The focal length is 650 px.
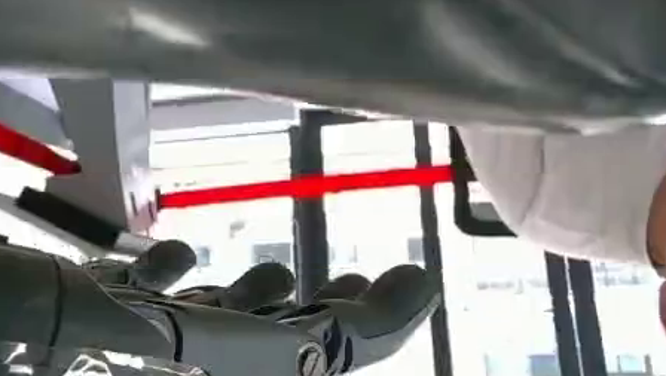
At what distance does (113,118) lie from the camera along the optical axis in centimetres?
122.7

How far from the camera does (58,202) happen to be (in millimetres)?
1155

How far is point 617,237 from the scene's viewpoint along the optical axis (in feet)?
2.66

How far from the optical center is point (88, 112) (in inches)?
48.47

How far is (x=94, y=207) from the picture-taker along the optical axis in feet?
3.88
